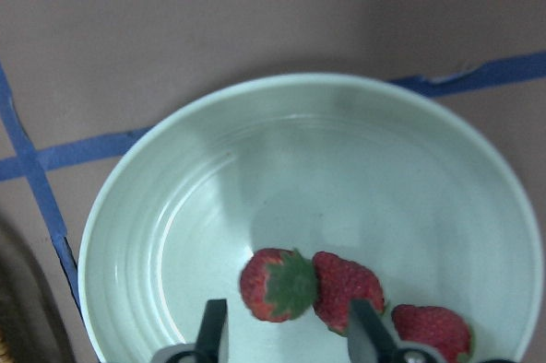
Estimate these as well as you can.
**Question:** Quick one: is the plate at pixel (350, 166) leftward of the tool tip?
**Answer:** No

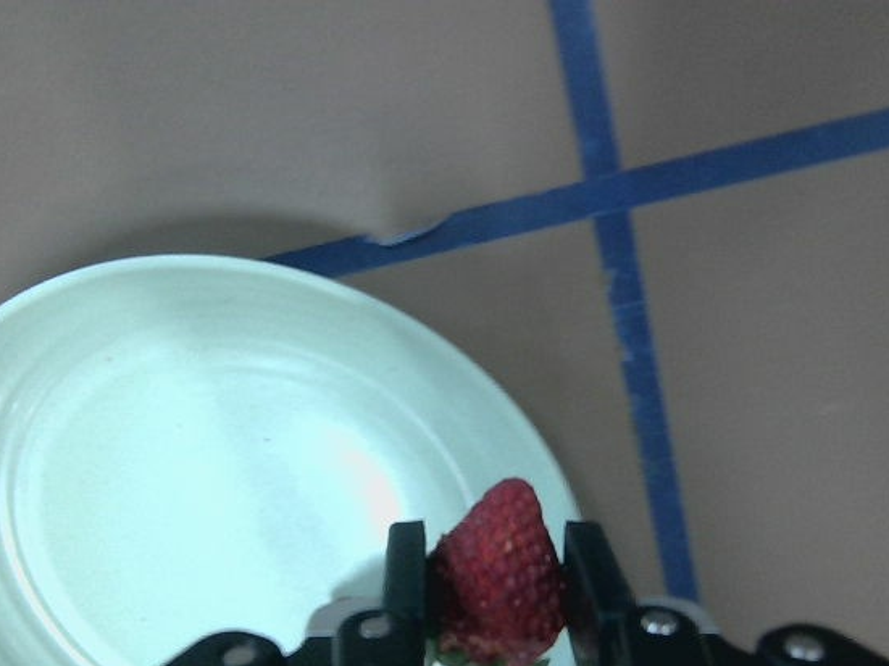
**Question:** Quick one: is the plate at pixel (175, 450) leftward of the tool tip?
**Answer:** Yes

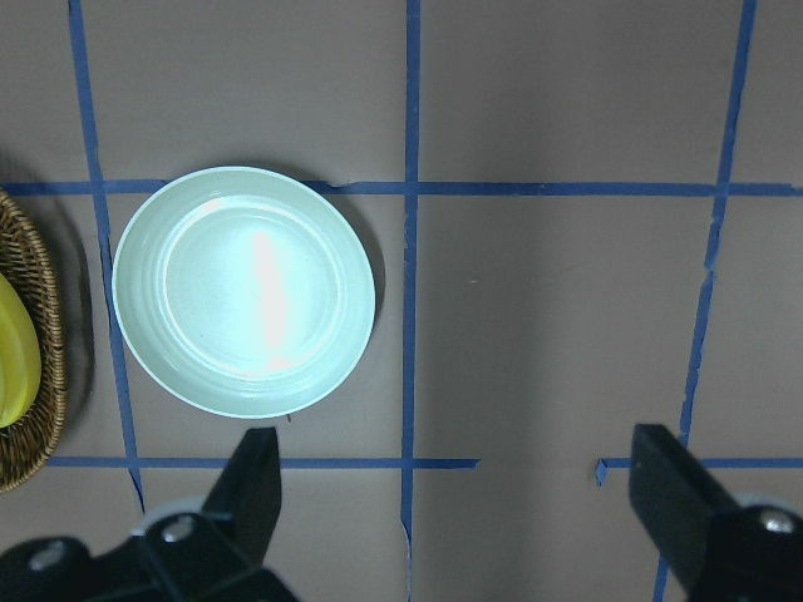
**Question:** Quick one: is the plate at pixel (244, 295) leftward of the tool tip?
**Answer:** Yes

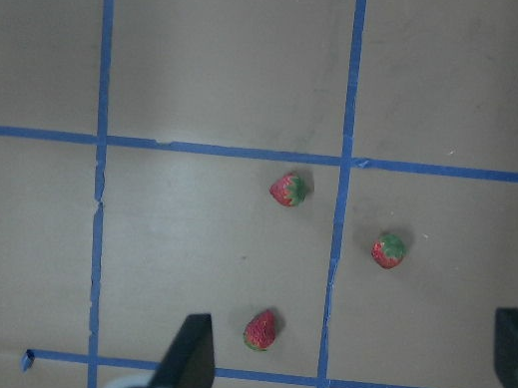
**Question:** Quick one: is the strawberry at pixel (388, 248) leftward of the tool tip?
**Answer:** No

